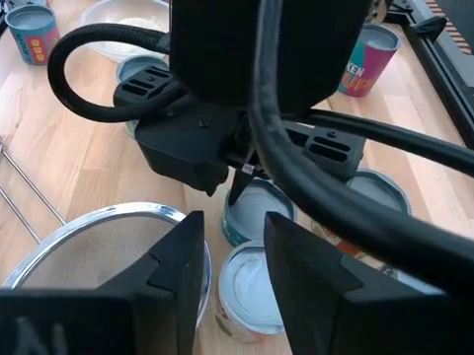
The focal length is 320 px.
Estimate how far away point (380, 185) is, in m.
0.293
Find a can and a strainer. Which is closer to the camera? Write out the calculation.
Can: pixel (30, 20), depth ≈ 44.9 cm
Strainer: pixel (102, 242), depth ≈ 31.2 cm
Comparison: 31.2 < 44.9
Answer: strainer
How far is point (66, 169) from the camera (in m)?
0.377
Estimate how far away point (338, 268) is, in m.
0.067
